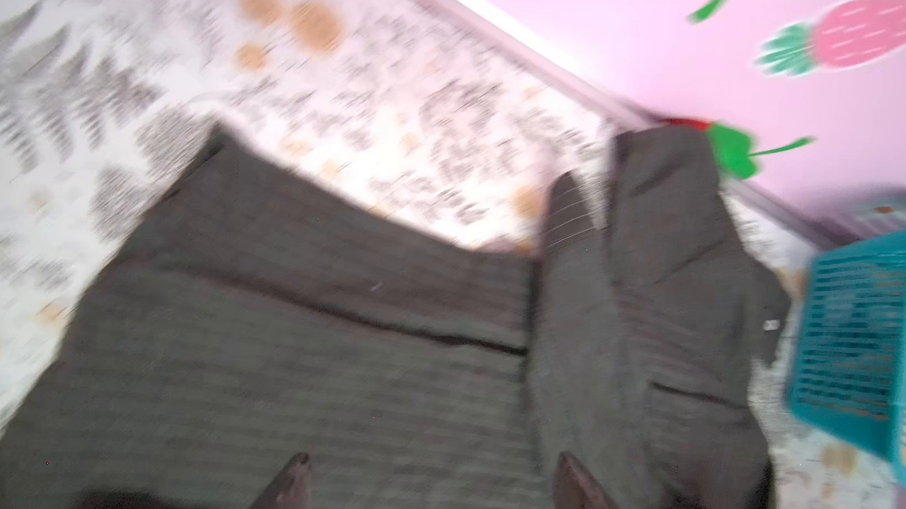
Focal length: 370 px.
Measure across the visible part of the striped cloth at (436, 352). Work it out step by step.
Real size ~ 66.6 cm
Opposite edges: (59, 356), (773, 349)
Size in the image = sqrt((773 - 59)**2 + (356 - 349)**2) = 714 px
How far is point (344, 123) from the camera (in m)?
0.29
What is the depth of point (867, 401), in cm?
36.7
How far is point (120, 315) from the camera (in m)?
0.24
